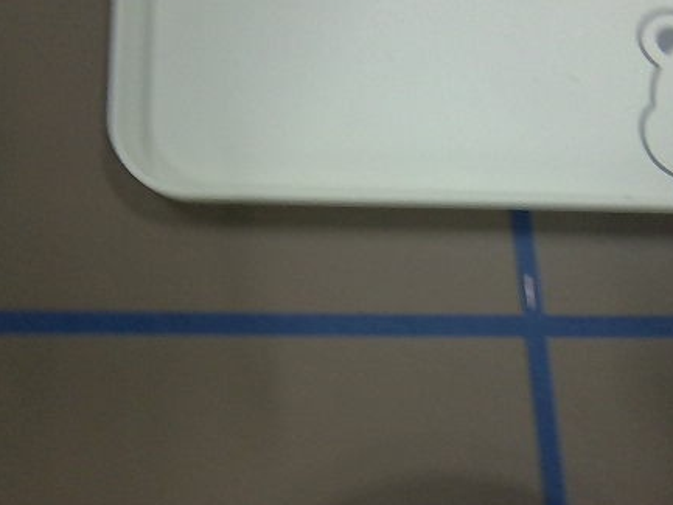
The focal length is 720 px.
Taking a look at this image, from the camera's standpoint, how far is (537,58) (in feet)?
1.213

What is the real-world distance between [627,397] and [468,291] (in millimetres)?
85

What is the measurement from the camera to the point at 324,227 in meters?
0.335

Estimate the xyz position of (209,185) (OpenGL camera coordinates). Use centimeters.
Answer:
(-5.8, 3.0, -33.2)

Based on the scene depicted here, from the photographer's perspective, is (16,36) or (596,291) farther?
(16,36)

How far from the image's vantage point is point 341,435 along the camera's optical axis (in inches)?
12.04

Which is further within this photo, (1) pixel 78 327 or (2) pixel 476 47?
(2) pixel 476 47

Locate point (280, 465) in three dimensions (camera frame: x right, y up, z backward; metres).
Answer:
(-0.024, -0.090, -0.300)

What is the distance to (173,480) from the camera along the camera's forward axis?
0.296 metres

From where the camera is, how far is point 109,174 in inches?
13.24

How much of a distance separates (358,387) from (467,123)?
0.457 ft

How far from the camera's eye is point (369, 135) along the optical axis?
0.350 m

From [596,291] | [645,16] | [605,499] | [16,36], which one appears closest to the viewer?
[605,499]

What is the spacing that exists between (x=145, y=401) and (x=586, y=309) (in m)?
0.201

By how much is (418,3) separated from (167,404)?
233mm

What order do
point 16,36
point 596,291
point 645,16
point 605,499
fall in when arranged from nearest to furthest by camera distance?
point 605,499 → point 596,291 → point 16,36 → point 645,16

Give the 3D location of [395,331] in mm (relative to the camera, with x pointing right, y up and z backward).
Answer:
(26, -35, -321)

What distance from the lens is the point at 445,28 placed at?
0.372 meters

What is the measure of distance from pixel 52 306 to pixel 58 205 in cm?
4.7

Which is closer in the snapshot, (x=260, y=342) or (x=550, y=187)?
(x=260, y=342)

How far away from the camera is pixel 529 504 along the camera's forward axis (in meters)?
0.301

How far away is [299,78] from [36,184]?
13.2cm

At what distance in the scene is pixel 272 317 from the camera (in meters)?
0.320
